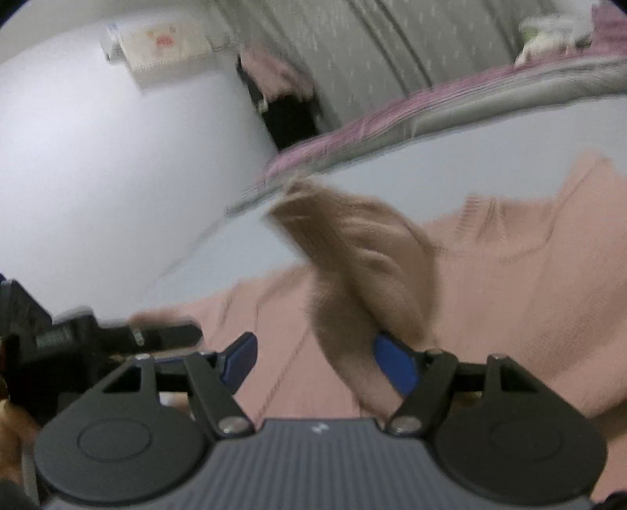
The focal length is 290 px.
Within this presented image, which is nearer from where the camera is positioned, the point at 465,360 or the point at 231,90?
the point at 465,360

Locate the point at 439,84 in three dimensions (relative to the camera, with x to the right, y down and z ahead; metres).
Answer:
(0.887, -1.358, 1.678)

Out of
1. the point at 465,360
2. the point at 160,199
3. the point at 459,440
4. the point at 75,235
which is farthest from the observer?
the point at 160,199

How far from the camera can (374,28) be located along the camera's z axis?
5.251ft

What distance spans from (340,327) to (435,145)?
0.65 m

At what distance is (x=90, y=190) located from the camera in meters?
1.41

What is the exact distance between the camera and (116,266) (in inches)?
60.00

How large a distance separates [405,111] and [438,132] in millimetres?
127

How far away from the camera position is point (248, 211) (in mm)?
1234

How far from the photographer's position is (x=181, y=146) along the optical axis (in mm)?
1903

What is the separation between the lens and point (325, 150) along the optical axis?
37.80 inches

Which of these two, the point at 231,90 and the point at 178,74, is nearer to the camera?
the point at 178,74

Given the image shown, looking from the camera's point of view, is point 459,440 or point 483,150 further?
point 483,150

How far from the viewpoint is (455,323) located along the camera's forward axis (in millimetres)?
183

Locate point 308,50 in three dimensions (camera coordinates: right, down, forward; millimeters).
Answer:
(-84, -1886, 1978)

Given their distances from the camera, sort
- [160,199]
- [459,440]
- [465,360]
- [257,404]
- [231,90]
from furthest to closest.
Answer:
[231,90] → [160,199] → [257,404] → [465,360] → [459,440]

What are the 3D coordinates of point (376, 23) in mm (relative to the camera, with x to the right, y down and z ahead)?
(437, -1853, 1569)

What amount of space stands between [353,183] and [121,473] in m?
0.70

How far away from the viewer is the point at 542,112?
45.2 cm

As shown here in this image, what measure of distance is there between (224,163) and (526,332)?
237.1 cm

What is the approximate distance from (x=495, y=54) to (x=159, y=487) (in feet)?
7.73

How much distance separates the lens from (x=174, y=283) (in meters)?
0.82

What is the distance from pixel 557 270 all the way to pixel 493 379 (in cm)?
15.2
